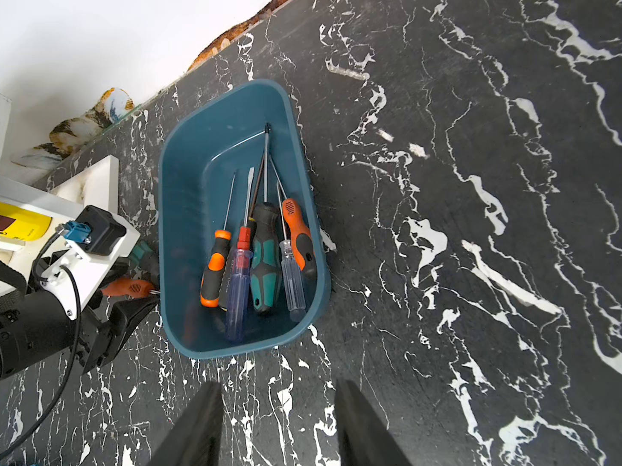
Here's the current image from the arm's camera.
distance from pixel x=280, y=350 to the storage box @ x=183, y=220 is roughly 0.18 m
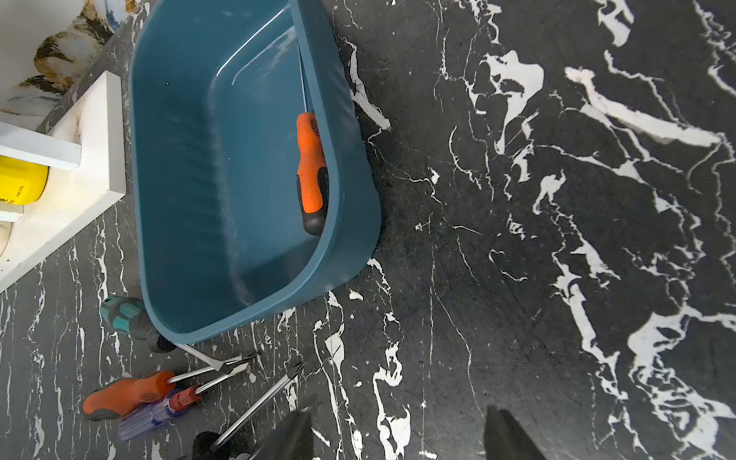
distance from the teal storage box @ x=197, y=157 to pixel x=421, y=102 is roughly 0.20 m
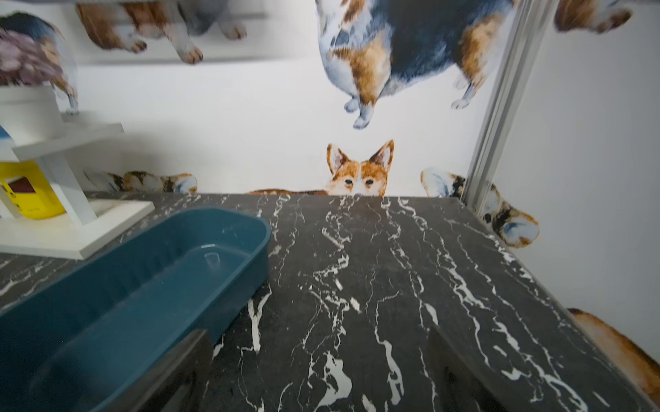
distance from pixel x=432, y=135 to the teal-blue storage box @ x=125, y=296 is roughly 0.57 m
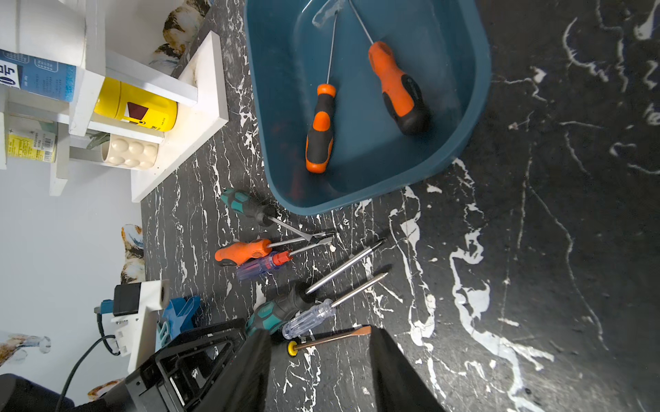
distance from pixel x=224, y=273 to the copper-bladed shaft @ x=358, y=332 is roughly 0.24 m
